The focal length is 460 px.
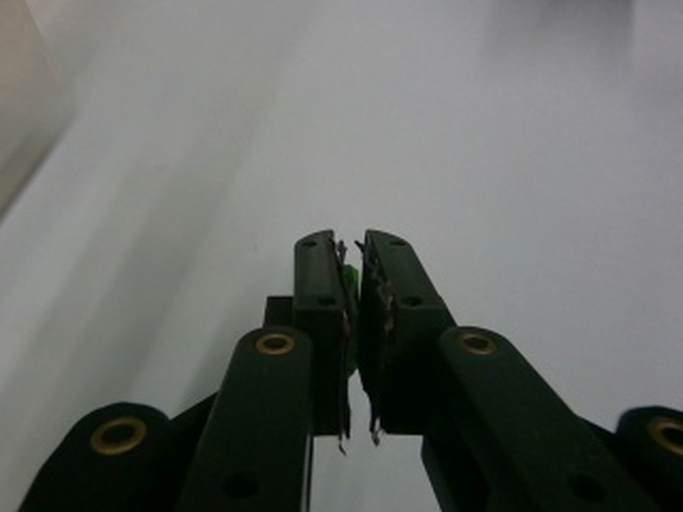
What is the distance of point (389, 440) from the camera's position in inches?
5.23

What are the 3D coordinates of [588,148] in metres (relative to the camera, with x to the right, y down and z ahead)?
(0.098, -0.043, 0.193)

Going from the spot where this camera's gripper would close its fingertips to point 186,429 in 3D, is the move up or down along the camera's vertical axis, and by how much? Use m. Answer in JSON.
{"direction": "down", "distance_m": 0.017}

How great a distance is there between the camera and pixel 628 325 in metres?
0.161

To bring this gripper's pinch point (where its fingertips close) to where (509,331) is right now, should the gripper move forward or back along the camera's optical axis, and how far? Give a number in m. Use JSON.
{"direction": "forward", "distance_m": 0.039}

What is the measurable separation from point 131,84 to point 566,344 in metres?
0.183

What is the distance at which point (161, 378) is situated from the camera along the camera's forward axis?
13.0 centimetres

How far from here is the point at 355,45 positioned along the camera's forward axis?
0.658ft

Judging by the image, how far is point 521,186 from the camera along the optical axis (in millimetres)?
180

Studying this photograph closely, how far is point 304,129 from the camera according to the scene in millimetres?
177

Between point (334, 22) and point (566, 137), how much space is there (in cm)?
11.0

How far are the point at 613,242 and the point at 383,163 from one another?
88mm

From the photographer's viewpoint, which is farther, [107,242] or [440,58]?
[440,58]

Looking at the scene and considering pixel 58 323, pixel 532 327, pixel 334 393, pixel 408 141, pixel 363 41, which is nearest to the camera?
pixel 334 393

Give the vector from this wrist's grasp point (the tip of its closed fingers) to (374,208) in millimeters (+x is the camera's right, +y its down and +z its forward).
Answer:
(11, -25, 52)

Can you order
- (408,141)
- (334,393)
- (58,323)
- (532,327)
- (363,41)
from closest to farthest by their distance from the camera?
(334,393) < (58,323) < (532,327) < (408,141) < (363,41)

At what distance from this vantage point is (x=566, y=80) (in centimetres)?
20.9

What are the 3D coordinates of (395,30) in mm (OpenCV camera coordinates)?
(24, -100, 208)

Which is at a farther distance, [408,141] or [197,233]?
[408,141]

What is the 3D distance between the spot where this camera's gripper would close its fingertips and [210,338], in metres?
0.050

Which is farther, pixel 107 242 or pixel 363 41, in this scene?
pixel 363 41

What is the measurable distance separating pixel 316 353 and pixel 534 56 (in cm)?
19.2

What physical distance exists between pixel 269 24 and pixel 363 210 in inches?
3.90

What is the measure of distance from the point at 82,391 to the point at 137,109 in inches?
4.09

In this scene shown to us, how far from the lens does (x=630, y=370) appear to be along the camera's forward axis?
0.154 m

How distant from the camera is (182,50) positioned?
186 millimetres

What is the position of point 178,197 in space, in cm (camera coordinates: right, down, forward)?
(-5.7, -2.0, 15.6)
